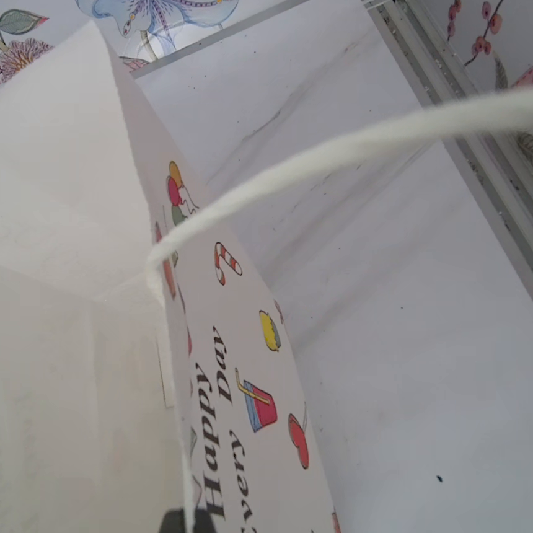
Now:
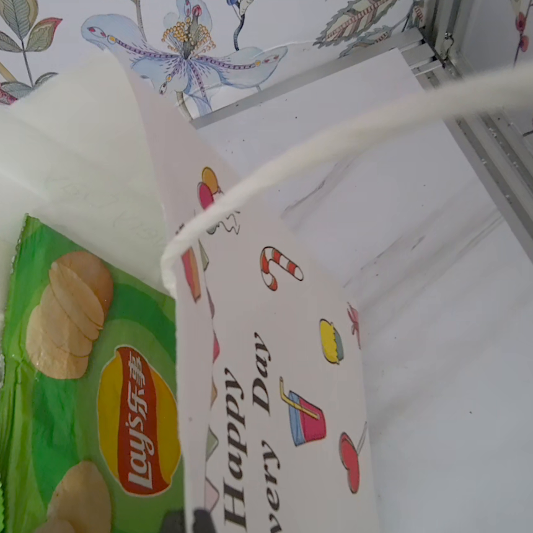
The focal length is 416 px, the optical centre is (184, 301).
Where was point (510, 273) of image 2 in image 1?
[443, 187]
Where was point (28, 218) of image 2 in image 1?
moved
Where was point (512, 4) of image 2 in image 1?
out of view
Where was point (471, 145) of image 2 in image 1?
[415, 74]
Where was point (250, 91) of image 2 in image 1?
[212, 29]
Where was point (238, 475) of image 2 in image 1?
moved
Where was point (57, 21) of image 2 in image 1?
out of view
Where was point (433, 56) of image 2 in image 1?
out of view
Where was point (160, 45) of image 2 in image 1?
out of view
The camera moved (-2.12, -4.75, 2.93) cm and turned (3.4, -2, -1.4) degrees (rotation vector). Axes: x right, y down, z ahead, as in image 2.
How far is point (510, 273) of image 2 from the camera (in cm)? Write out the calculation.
In image 1: (443, 187)
Lens distortion: small, but non-square pixels can throw off triangulation
Depth by eye ≈ 34.5 cm
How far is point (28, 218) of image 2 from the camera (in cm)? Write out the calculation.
In image 1: it moved, so can't triangulate
Depth by eye ≈ 21.1 cm
